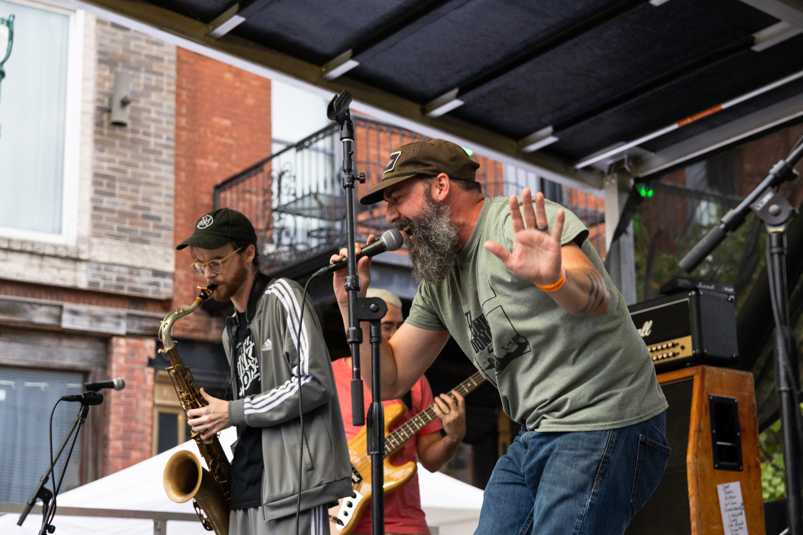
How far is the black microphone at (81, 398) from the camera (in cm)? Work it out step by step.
Edge pixels: (62, 396), (102, 402)
Real size across the line of sight ~ 19.1 cm
Size in the image = sqrt((102 - 62)**2 + (402 - 396)**2) = 40 px
Focal length ~ 860 px
Distance = focal length * real size / size in the image = 860 * 19.1 / 40 = 410.6 cm
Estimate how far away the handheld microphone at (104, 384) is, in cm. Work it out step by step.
Edge pixels: (84, 384), (125, 383)
Real size across the line of sight ~ 20.1 cm
Size in the image = sqrt((125 - 84)**2 + (384 - 383)**2) = 41 px
Distance = focal length * real size / size in the image = 860 * 20.1 / 41 = 421.6 cm
